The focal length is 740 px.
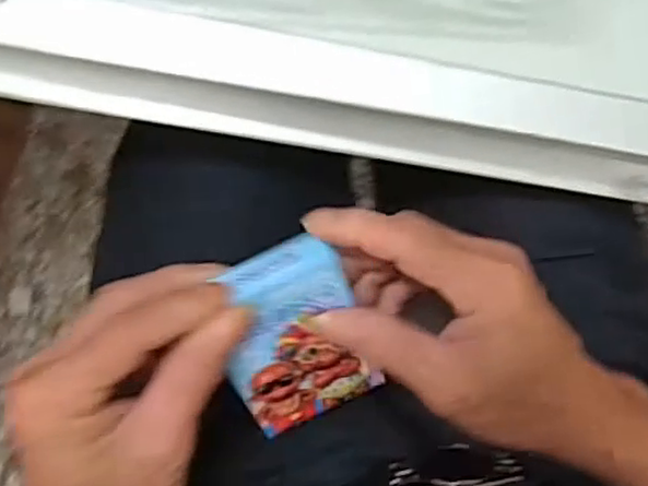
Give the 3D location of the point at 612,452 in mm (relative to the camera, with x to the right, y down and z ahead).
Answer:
(123, 89, 323)

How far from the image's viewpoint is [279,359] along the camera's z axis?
0.35 m

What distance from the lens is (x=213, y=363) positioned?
0.32m

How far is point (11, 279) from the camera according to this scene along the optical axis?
984 mm

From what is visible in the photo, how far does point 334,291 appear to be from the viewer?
1.094ft

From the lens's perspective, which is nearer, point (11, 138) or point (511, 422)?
point (511, 422)

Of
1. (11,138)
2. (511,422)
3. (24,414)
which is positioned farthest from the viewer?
(11,138)

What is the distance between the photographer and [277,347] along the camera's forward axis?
0.34 meters

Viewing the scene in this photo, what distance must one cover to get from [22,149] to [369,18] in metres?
0.76

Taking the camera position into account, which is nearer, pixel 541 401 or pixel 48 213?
pixel 541 401

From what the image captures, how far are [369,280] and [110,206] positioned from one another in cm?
21.5

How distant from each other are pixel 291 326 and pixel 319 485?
101 millimetres

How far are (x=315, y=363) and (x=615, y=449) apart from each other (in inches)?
5.35

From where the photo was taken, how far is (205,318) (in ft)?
1.03

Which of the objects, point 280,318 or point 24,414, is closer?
point 24,414

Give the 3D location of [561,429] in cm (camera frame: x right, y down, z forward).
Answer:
(10.0, 7.9, 31.9)

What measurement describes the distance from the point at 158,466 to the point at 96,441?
0.089ft

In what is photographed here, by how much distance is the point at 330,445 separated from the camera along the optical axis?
41.4 cm

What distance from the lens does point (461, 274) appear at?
312mm

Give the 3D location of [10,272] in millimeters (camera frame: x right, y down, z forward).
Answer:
(-413, 38, 981)

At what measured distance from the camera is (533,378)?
31.5 cm

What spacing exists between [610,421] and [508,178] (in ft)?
0.44

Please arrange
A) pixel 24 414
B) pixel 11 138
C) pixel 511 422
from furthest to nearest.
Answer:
pixel 11 138, pixel 511 422, pixel 24 414
